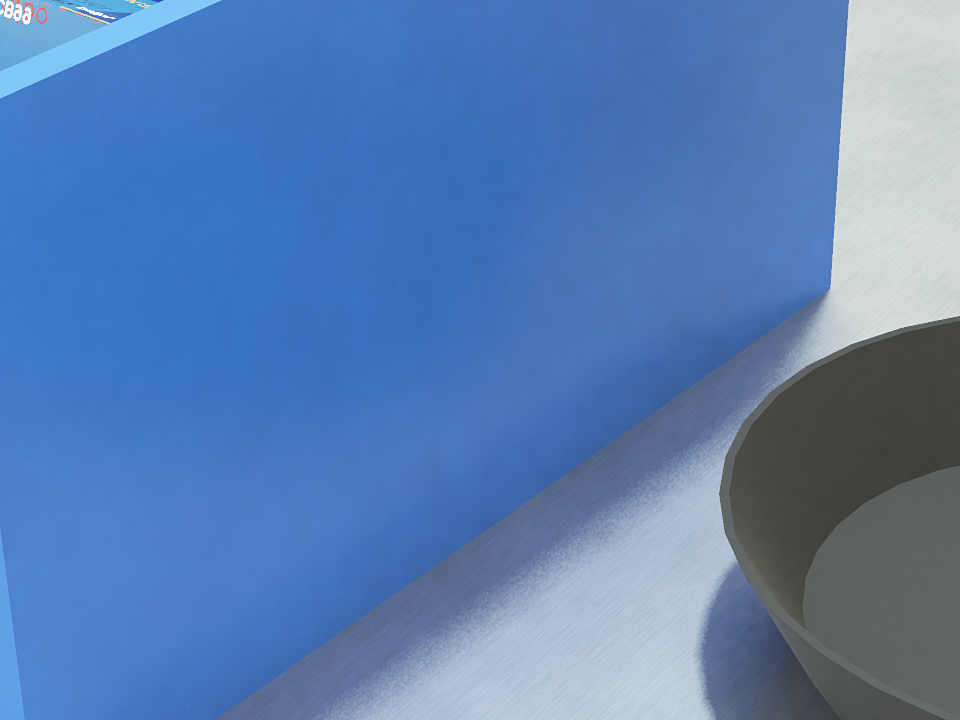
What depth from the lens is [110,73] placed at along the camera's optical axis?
2.125 ft

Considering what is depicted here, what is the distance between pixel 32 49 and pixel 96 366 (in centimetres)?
14.9

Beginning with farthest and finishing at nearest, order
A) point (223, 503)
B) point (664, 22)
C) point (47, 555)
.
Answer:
1. point (664, 22)
2. point (223, 503)
3. point (47, 555)

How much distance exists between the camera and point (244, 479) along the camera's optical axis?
0.74 m

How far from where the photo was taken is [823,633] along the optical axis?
31.27 inches

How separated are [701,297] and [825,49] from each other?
3.93 inches

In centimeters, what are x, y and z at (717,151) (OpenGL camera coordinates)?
(8.1, 7.1, -89.0)

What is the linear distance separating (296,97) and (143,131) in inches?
2.26

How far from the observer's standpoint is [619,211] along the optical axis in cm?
85.3

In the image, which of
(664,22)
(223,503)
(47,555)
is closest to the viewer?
(47,555)

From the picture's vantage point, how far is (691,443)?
895 mm

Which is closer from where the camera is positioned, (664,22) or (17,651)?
(17,651)

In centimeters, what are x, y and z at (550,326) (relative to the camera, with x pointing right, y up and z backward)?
(2.3, 1.1, -84.3)

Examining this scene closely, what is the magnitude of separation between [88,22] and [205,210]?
0.11 meters

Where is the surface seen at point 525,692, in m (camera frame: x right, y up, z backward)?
(0.014, -0.099, -0.778)

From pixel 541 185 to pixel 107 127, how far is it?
19.5 cm

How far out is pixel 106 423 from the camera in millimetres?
688

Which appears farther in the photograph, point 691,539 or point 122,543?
point 691,539

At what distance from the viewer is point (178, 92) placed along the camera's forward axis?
66.9cm

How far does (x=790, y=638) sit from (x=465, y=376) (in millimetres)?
139

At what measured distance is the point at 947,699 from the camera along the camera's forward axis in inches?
30.15

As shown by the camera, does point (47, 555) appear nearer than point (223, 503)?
Yes

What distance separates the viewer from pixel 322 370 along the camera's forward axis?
29.72 inches
